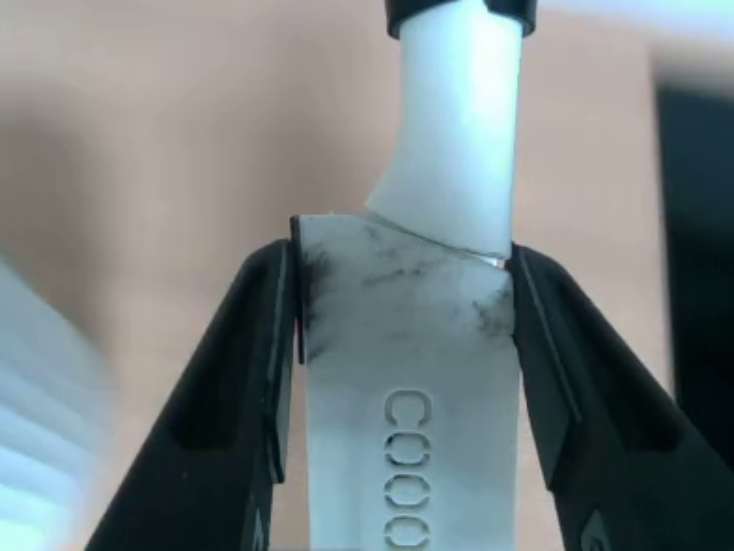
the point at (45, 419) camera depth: 288 millimetres
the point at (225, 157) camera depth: 468 millimetres
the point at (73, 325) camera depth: 390 millimetres
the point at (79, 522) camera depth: 334 millimetres
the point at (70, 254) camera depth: 415 millimetres
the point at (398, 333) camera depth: 129 millimetres
